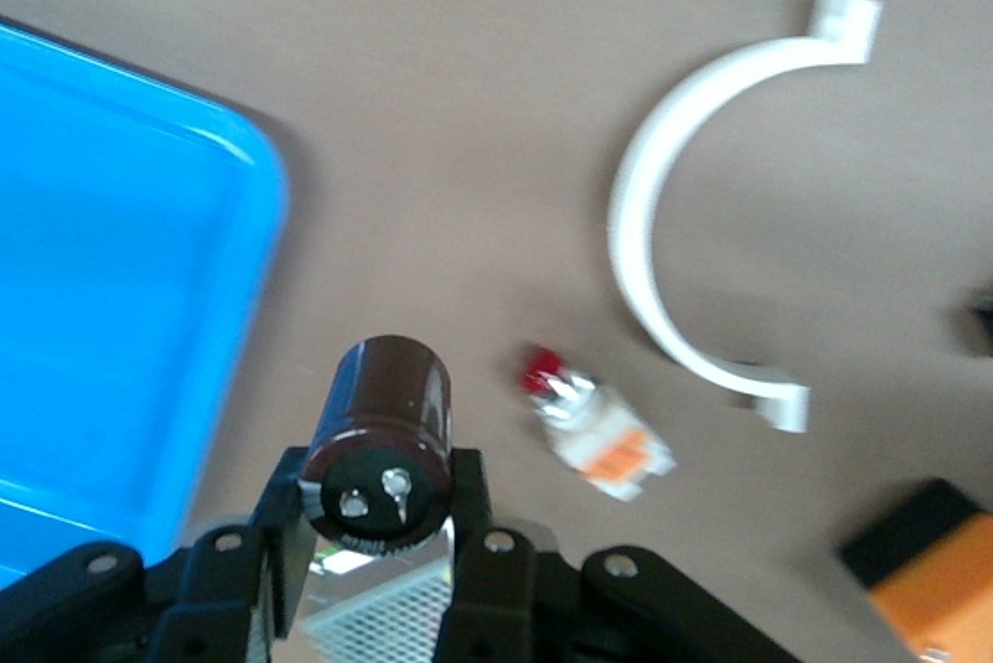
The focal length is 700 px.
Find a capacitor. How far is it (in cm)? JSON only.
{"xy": [379, 441], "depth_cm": 13.1}
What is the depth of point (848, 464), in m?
0.365
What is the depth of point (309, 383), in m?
0.347
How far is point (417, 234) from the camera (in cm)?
32.8
